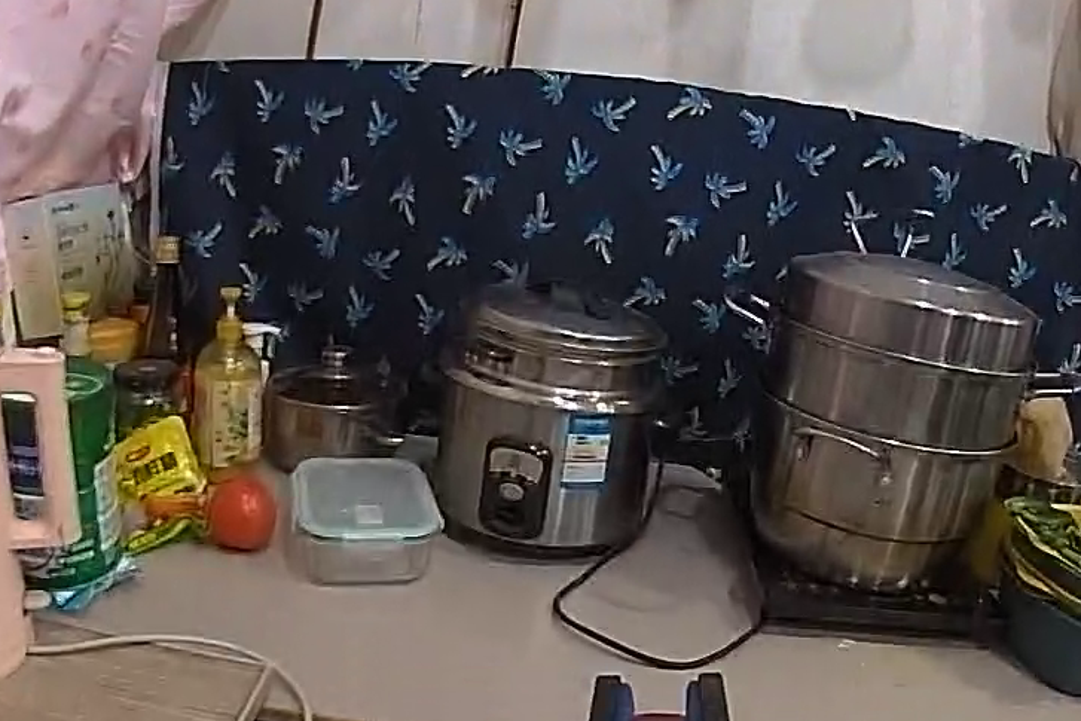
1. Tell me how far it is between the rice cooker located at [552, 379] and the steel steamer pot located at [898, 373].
About 343 millimeters, straight-line.
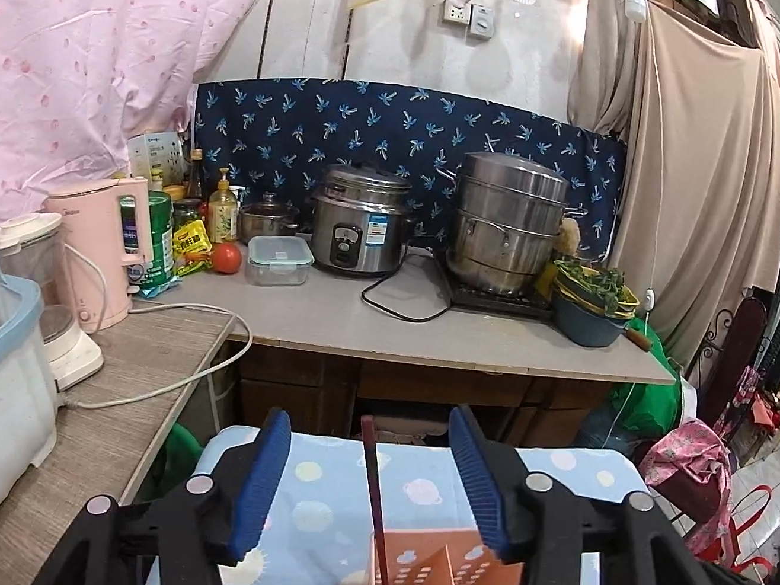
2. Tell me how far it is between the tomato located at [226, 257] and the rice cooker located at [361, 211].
About 339 millimeters, straight-line.
